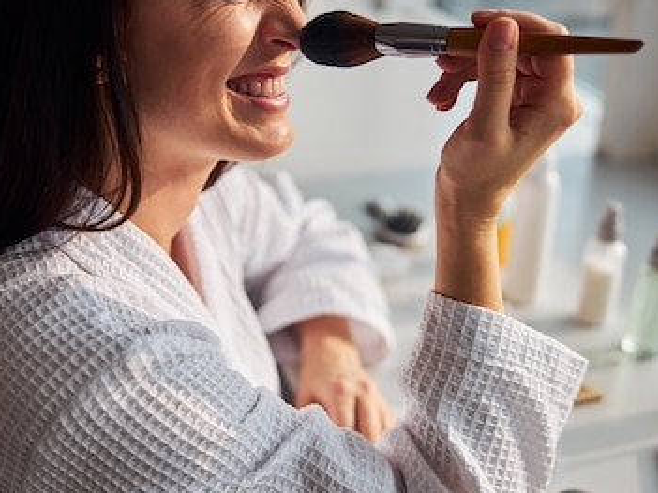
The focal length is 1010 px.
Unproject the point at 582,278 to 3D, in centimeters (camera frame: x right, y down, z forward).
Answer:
(27, 3, 111)

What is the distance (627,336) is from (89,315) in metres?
0.59

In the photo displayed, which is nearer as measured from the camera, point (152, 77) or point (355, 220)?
point (152, 77)

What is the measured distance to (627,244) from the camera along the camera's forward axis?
49.9 inches

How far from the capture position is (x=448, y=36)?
711 mm

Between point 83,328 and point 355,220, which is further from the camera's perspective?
point 355,220

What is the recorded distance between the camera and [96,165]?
0.73 m

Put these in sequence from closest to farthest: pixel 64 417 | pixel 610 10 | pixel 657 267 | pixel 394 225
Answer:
pixel 64 417
pixel 657 267
pixel 394 225
pixel 610 10

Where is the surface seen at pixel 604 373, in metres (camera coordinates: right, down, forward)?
(0.26, 0.12, 0.98)

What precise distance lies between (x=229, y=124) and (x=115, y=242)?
12cm

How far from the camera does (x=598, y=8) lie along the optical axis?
72.4 inches

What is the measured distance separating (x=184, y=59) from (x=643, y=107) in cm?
101

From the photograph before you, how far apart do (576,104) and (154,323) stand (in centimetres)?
34

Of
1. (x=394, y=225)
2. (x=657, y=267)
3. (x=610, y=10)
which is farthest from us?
(x=610, y=10)

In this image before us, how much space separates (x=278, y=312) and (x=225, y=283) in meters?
0.09

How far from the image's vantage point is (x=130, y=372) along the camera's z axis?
62 cm

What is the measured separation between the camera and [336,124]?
161cm

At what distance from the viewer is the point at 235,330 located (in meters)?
0.92

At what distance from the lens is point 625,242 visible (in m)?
1.27

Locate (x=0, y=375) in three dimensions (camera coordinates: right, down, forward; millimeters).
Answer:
(-206, 81, 626)

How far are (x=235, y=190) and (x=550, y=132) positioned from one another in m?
0.43

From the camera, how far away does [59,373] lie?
2.01ft

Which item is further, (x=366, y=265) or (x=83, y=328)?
(x=366, y=265)
